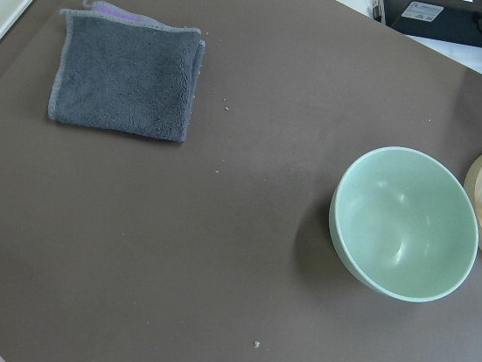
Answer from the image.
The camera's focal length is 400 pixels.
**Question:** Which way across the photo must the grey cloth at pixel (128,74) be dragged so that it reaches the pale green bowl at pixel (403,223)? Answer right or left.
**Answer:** right

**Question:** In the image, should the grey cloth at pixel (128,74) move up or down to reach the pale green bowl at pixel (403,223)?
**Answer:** down

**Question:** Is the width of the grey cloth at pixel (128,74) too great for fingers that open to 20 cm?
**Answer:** no

